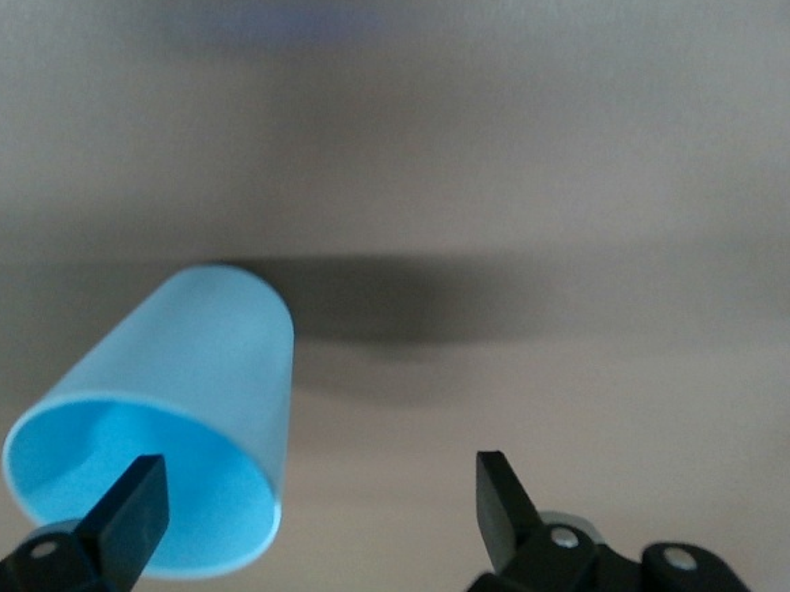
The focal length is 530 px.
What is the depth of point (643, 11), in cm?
14.6
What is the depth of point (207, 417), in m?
0.139
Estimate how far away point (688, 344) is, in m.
0.202
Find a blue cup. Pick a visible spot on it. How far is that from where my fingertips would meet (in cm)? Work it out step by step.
Where the fingertips would meet: at (323, 459), depth ~ 16.4 cm
Blue cup: at (186, 384), depth ~ 14.4 cm
Forward = object depth - fingertip depth = 14.4 - 16.4 = -2.0 cm
Right of the fingertips ~ -3.6 cm
Down from the fingertips ~ -2.8 cm
Total distance = sqrt(forward**2 + right**2 + down**2) = sqrt((-2.0)**2 + (-3.6)**2 + (-2.8)**2) = 5.0 cm
